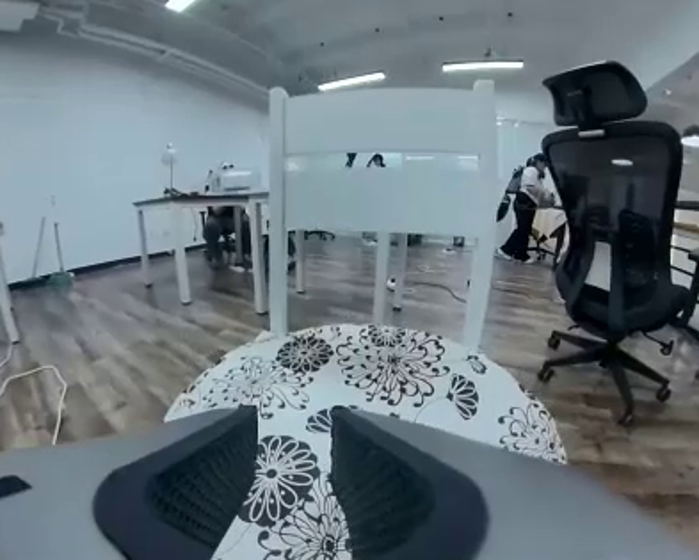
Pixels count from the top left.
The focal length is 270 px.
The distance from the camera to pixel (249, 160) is four hundred forty-four centimetres.
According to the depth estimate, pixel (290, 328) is one hundred fifty-one centimetres from the camera.
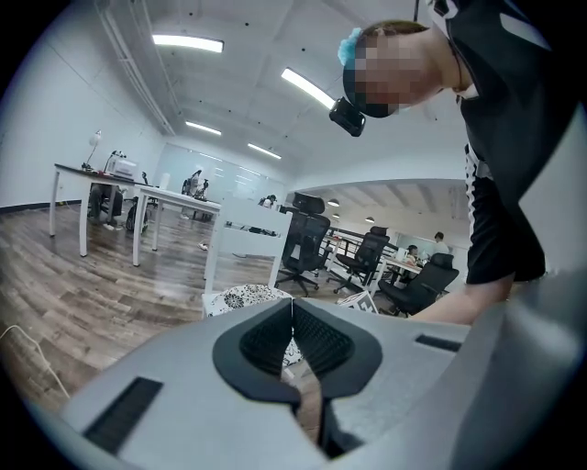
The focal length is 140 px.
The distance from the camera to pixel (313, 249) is one hundred forty-eight centimetres.
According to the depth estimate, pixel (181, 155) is three hundred seventy-seven centimetres from the camera.
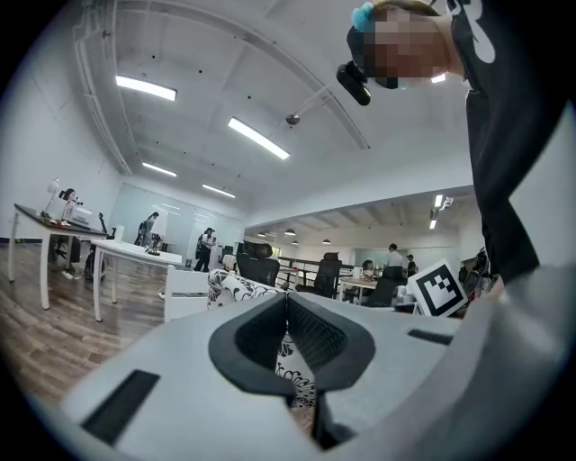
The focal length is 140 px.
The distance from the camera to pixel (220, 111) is two hundred twenty-seven centimetres.
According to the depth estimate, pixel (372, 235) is five hundred sixty centimetres from the camera.
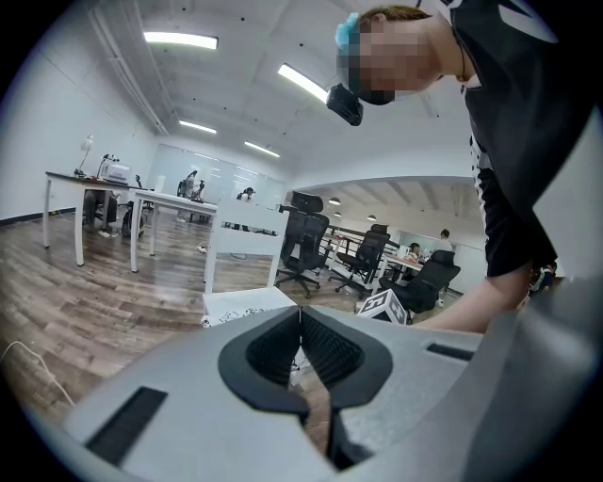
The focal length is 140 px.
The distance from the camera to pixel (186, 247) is one hundred ninety-seven centimetres.
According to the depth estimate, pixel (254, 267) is two hundred nine centimetres from the camera.
